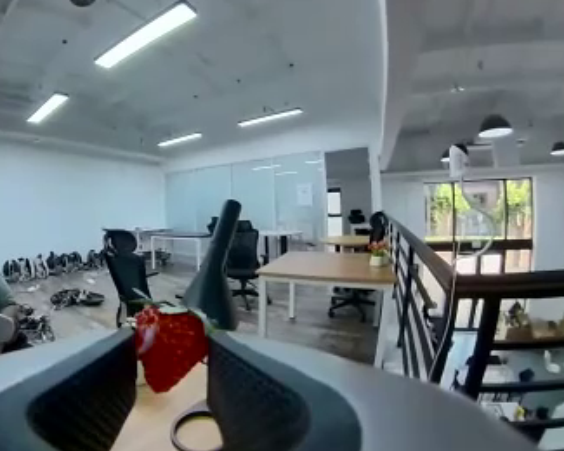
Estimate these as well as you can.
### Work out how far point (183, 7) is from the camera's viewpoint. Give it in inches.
58.9 inches

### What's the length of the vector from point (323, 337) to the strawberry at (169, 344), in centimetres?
274.1 centimetres

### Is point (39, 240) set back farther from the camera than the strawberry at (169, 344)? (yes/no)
yes

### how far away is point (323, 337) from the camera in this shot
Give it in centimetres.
259.3 centimetres

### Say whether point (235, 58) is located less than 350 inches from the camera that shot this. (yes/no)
yes

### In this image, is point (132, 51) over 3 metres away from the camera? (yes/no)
no

